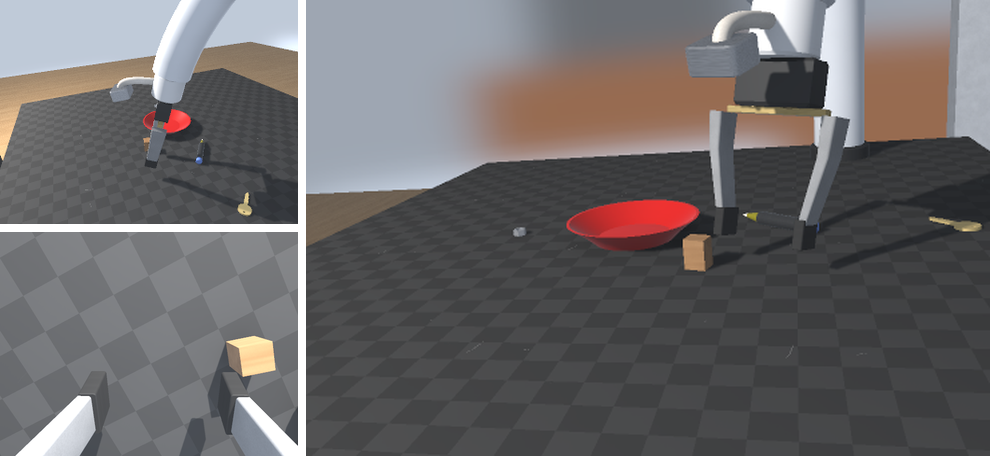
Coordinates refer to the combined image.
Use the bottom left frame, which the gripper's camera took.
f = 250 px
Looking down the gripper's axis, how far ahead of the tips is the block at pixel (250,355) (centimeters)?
0.5 cm.

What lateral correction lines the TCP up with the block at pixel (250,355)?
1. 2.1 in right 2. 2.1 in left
1

